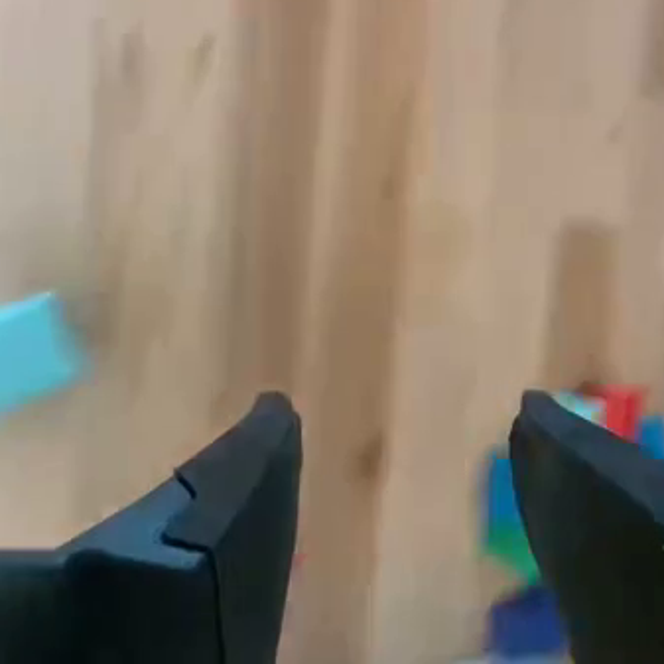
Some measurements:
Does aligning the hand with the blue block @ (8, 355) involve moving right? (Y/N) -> N
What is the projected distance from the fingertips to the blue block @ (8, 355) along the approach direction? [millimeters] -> 98 mm
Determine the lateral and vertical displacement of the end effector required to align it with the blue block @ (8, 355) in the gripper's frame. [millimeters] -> 123 mm to the left, then 30 mm down
